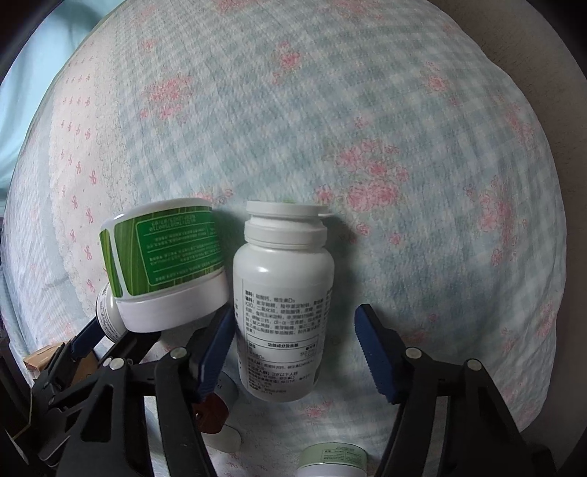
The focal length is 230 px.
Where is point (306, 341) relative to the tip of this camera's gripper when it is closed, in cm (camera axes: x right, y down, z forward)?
(0.5, 0.5, -3.2)

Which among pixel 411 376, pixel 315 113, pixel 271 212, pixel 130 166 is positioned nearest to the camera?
pixel 411 376

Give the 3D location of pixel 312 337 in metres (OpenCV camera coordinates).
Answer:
(0.009, 0.040, 0.098)

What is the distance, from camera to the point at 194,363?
0.227 feet

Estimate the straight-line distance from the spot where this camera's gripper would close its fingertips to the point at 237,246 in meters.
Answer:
0.05

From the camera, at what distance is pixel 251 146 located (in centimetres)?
12.1

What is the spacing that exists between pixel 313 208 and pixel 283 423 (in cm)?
18.3

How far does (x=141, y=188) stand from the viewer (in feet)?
0.45

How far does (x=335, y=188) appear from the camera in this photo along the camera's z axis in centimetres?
11.8

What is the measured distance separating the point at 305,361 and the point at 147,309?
78 millimetres

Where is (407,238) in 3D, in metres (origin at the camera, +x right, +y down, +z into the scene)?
(0.065, -0.007, 0.116)

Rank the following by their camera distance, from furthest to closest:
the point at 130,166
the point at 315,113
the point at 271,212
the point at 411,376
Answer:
the point at 130,166
the point at 315,113
the point at 271,212
the point at 411,376

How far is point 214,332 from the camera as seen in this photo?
3.54 inches

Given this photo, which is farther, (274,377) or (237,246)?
(237,246)

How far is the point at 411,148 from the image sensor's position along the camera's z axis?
0.349 ft

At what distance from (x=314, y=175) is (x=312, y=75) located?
0.223 feet

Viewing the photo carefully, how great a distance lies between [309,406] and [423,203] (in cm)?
16.7

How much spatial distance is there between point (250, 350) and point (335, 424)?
12.3 centimetres

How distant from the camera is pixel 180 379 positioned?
0.201 ft

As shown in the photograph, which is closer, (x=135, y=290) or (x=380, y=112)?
(x=135, y=290)

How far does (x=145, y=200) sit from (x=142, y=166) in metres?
0.03

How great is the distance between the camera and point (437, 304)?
11.9 centimetres

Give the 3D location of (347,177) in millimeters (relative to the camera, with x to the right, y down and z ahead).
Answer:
(30, -40, 116)

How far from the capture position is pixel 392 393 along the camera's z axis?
60 millimetres

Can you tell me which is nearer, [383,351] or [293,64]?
[383,351]

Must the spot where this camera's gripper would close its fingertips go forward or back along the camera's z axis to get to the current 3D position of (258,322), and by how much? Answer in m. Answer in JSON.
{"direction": "back", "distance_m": 0.034}

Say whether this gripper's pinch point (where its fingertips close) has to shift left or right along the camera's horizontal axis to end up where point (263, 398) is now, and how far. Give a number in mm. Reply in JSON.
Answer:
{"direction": "left", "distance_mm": 18}
